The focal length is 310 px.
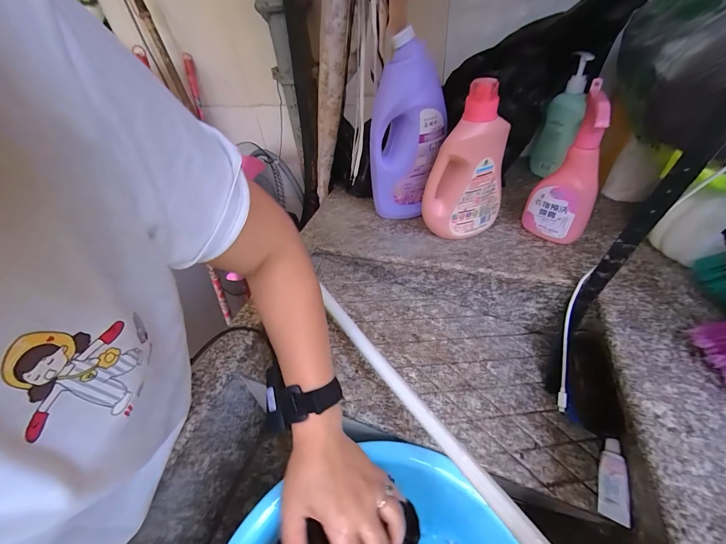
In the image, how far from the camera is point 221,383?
38.7 cm

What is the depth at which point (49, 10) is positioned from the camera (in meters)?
0.130

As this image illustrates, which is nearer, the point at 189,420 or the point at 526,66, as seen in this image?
the point at 189,420

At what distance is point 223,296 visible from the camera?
3.044 ft

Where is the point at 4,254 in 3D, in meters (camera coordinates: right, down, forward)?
(-0.149, -0.007, 0.131)

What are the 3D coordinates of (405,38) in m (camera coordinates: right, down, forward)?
(0.061, -0.336, 0.449)

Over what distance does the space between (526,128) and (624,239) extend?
309 millimetres

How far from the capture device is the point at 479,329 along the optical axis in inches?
20.86

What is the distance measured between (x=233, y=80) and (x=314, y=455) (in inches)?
37.92

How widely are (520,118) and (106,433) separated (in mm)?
709

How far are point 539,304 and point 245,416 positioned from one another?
1.631 ft

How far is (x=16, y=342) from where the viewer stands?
0.461ft

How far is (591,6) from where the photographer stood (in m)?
0.467

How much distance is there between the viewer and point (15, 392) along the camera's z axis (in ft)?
0.467

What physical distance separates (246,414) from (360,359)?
0.661 ft

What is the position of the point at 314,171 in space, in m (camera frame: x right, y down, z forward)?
(-0.126, -0.265, 0.824)

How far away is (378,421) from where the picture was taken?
1.322 ft

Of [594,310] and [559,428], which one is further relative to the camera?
[594,310]

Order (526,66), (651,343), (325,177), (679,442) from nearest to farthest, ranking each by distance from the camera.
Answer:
1. (679,442)
2. (651,343)
3. (526,66)
4. (325,177)

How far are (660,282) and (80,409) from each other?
637 millimetres

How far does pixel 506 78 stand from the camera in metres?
0.548

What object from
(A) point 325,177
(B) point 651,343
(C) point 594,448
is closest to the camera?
(B) point 651,343

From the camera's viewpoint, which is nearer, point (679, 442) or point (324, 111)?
point (679, 442)
